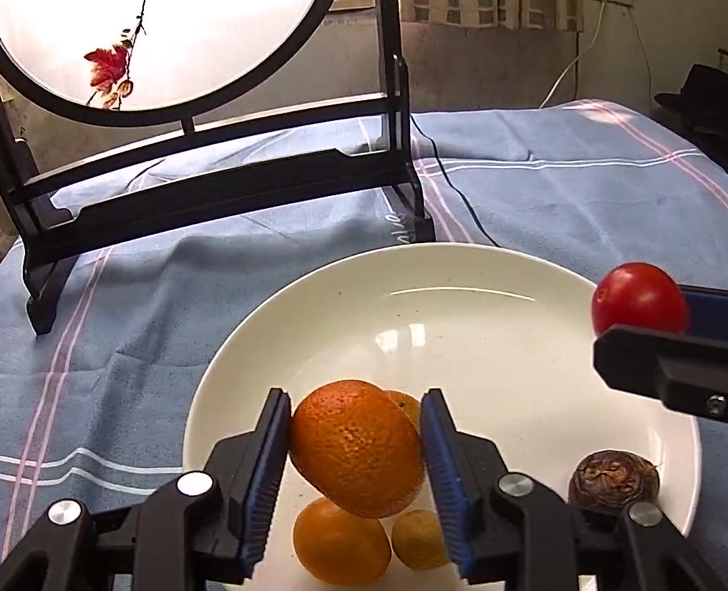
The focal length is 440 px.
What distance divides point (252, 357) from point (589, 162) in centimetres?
43.8

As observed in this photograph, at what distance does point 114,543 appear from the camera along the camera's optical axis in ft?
0.203

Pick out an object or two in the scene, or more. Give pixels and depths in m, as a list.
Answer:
- glossy plate (503, 323): 0.267 m
- dimpled orange (356, 449): 0.107 m
- red tomato (638, 298): 0.101 m

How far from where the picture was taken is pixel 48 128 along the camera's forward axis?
34.02 inches

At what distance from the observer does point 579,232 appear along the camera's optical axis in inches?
13.79

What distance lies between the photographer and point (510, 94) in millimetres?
1007

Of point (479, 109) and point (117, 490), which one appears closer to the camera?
point (117, 490)

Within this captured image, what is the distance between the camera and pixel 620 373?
0.101 m

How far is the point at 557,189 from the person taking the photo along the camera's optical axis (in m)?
0.409

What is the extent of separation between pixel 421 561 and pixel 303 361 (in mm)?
137

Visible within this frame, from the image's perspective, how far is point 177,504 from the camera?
6.9cm

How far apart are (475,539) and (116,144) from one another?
1154 mm

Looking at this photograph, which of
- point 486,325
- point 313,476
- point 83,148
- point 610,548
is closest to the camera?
point 610,548

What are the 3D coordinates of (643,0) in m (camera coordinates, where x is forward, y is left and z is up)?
(0.844, -0.797, 0.830)

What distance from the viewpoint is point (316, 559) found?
0.474 ft

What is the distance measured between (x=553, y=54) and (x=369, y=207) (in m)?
0.888

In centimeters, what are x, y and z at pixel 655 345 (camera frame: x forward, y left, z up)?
(9.1, -7.2, -1.2)

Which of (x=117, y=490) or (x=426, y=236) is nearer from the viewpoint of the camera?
(x=117, y=490)
